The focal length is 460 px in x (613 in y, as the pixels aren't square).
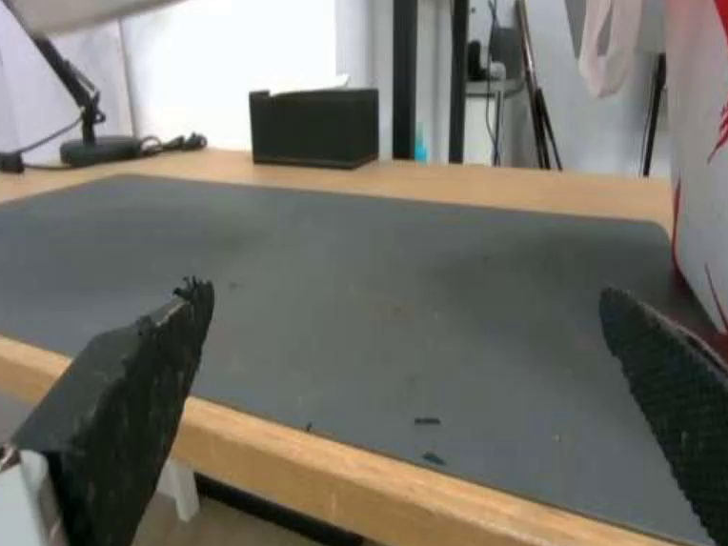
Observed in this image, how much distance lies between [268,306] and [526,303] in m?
0.203

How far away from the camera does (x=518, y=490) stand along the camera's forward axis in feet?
0.673

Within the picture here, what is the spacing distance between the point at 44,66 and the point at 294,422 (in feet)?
3.963

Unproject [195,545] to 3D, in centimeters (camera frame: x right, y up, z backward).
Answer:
(-46.4, -56.6, -125.9)

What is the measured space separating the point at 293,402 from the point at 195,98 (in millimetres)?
902

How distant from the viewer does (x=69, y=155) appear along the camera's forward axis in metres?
0.881

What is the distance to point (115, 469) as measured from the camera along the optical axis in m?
0.084

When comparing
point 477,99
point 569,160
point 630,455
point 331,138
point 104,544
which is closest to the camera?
point 104,544

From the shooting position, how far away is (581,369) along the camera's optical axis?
283 mm

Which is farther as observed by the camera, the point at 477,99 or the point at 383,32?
the point at 477,99

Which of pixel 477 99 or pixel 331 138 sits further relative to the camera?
pixel 477 99

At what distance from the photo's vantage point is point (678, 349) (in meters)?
0.096

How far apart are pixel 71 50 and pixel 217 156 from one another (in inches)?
17.37

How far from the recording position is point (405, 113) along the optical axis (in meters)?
1.008

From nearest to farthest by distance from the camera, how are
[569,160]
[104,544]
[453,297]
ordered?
[104,544], [453,297], [569,160]

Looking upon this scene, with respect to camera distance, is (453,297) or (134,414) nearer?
(134,414)

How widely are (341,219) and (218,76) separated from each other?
0.592 metres

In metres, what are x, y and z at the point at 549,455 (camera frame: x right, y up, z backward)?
(0.091, -0.067, -0.222)

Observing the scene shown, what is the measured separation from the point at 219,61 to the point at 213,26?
2.04 inches

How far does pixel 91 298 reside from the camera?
0.394 meters

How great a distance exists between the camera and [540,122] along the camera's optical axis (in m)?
2.698

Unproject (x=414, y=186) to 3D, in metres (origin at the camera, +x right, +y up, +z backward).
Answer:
(0.073, 0.093, -0.683)

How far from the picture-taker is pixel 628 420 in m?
0.240
